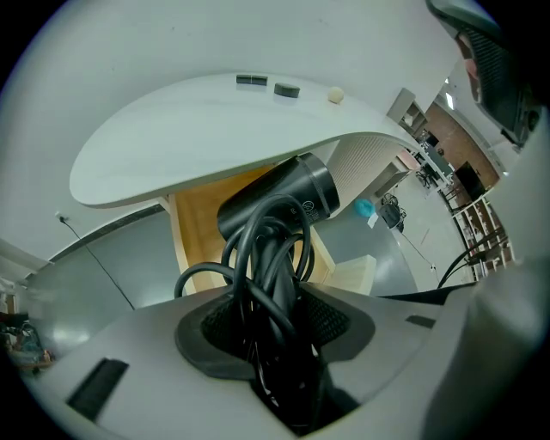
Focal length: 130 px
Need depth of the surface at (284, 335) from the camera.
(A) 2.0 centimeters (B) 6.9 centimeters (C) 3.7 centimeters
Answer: B
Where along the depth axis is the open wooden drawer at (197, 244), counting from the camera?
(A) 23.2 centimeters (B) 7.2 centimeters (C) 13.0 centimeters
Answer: A
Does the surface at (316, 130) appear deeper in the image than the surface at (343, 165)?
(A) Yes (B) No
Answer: B
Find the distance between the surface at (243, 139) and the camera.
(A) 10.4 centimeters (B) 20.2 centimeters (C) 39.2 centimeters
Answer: A
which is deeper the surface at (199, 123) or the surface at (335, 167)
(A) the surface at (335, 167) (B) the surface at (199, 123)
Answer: A
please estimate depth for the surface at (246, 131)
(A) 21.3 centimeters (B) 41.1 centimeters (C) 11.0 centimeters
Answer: C
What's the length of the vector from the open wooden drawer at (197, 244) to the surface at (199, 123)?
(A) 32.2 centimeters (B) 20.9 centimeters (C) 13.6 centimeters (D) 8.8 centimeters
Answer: B
